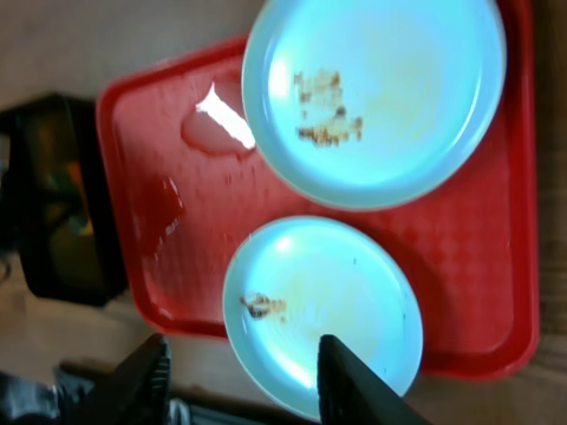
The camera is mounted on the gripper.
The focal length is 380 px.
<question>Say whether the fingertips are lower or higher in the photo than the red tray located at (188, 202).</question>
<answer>Lower</answer>
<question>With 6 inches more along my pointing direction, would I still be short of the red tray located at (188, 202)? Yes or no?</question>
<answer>Yes</answer>
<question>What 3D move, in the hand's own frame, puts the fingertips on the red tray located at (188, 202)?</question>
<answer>2.4 inches to the left / 3.7 inches down / 12.3 inches forward</answer>
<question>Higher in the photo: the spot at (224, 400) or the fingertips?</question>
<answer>The fingertips</answer>
